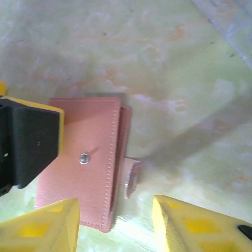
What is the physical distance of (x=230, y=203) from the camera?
14.2 cm

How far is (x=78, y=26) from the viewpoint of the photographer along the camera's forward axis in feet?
0.645

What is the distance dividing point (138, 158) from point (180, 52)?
0.294 ft

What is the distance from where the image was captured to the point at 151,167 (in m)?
0.162

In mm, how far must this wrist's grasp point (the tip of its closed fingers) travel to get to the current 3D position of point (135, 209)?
79

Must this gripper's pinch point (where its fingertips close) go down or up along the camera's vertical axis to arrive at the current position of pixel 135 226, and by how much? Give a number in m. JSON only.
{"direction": "down", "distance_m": 0.044}

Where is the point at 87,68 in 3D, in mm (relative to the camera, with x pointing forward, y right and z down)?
(190, -37, -54)

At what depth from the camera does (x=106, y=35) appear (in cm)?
18.5

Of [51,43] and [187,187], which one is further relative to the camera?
[51,43]

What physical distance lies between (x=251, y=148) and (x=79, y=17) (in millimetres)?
186

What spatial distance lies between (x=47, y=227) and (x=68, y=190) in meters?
0.108

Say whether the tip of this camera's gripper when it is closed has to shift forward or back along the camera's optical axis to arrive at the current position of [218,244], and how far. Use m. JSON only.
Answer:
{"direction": "back", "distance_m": 0.032}

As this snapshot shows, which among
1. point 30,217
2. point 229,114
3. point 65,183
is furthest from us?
point 65,183

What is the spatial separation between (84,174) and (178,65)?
0.115 metres

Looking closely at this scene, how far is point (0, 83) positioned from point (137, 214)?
196mm

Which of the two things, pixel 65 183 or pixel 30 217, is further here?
pixel 65 183

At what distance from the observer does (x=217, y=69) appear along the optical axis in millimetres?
152

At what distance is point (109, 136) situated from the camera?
16.3cm

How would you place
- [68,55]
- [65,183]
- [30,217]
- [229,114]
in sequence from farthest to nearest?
1. [68,55]
2. [65,183]
3. [229,114]
4. [30,217]

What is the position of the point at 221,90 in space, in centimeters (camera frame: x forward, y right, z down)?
(15.0, 6.8, -2.6)

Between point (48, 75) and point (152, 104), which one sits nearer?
point (152, 104)

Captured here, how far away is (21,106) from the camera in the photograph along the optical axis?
0.114m

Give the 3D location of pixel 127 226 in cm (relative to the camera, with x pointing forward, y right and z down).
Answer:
(16.5, 0.1, 8.2)

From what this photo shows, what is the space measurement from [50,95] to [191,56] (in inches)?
5.33

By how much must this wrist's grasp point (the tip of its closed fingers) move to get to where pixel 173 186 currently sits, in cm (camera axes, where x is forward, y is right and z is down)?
(6.3, 4.0, 0.8)

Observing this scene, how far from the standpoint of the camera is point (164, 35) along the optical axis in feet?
0.547

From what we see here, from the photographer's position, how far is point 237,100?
146 millimetres
